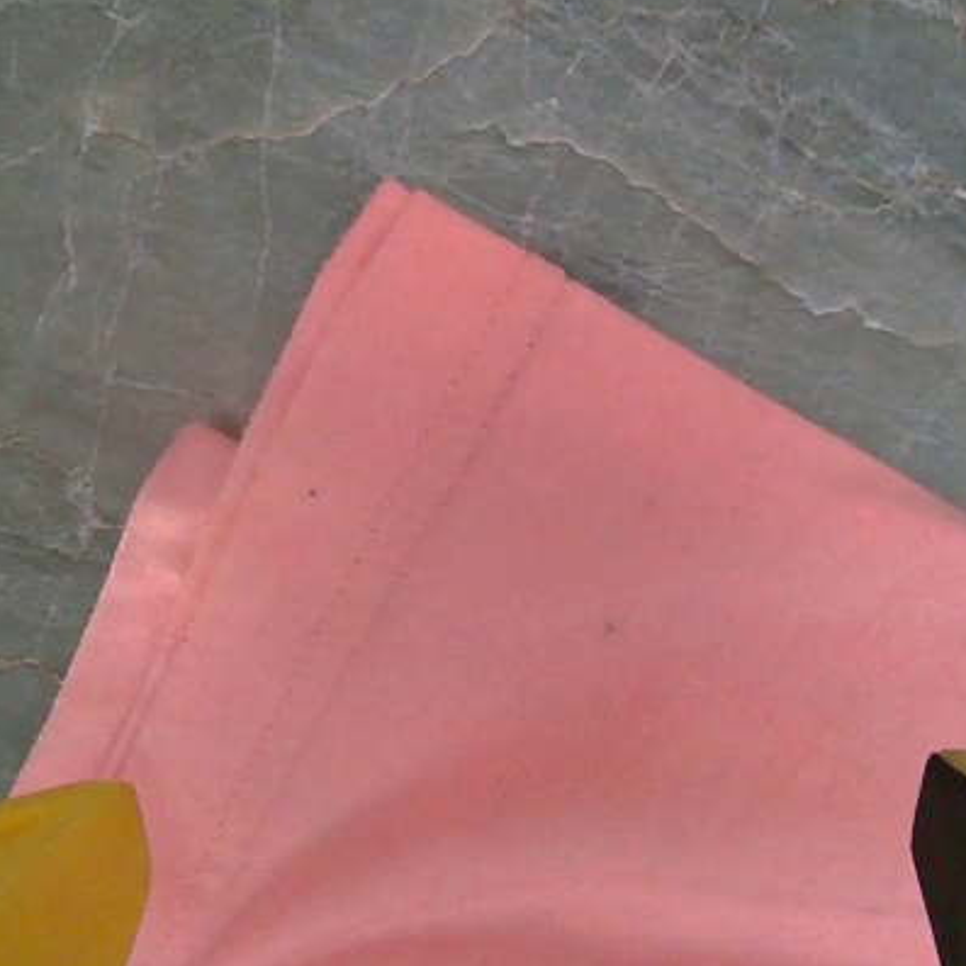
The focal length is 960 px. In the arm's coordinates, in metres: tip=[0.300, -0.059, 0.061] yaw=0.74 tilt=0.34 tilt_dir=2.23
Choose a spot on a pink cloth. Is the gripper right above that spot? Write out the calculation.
Pink cloth: at (521, 689)
Going straight down, the gripper lands at: (519, 649)
Offset right in the picture: about 0.000 m
Offset up in the picture: about -0.006 m
Picture right, in the arm's axes = (cos(yaw), sin(yaw)) = (cos(0.74), sin(0.74)) = (0.738, 0.674)
Picture up, in the arm's axes = (-sin(yaw), cos(yaw)) = (-0.674, 0.738)
Move = offset right * picture right + offset up * picture up = 0.000 * (0.738, 0.674) + (-0.006) * (-0.674, 0.738) = (0.004, -0.004) m
New position = tip + move = (0.300, -0.059) + (0.004, -0.004) = (0.304, -0.063) m
Distance to move = sqrt(0.004^2 + (-0.004)^2) = 0.006 m
Lined up (within 0.02 m)? 0.006 < 0.02, so yes
